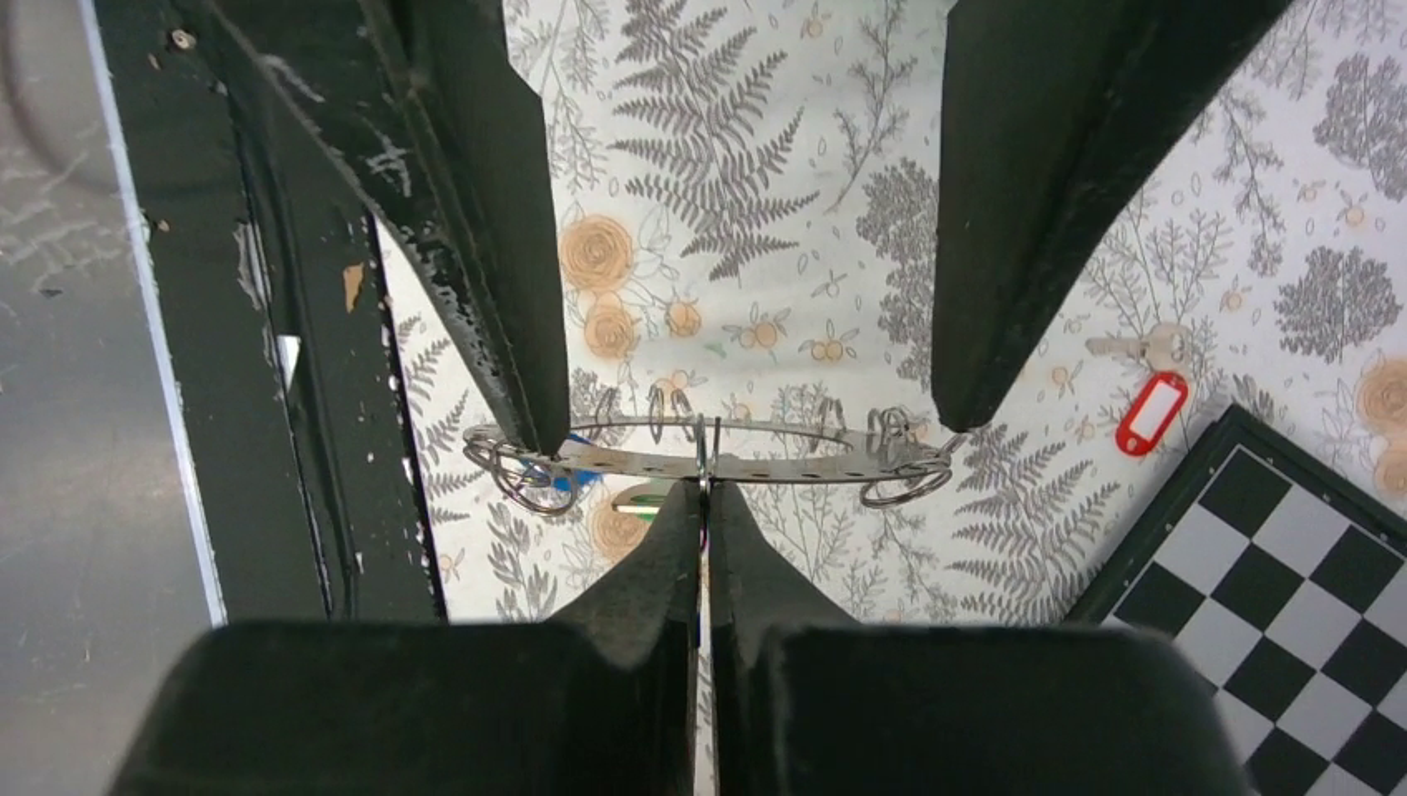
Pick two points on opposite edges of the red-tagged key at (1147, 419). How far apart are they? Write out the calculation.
Actual span ≈ 4.8 cm
Opposite edges: (1126, 453), (1177, 375)
Apparent span = √((1177 − 1126)² + (453 − 375)²) = 93 px
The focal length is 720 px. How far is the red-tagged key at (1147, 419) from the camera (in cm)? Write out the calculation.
Depth = focal length × actual span / apparent span = 720 × 4.8 / 93 = 37.2 cm
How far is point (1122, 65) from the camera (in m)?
0.066
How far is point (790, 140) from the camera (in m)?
0.369
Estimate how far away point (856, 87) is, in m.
0.365
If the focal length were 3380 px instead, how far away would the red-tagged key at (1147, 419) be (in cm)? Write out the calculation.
Depth = focal length × actual span / apparent span = 3380 × 4.8 / 93 = 174.5 cm
